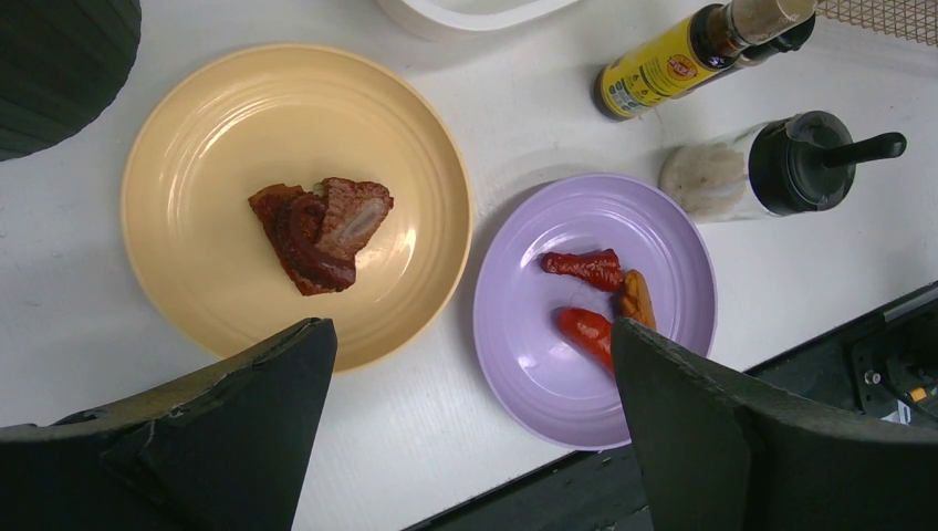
> Once the photo is flipped top to bottom, which side of the frame holds the yellow-capped bottle at (695, 50), left or right?
Right
> If a hook dragged the yellow-capped bottle at (695, 50) horizontally until it reached the nearer side edge of the picture, would it move left or right?
Right
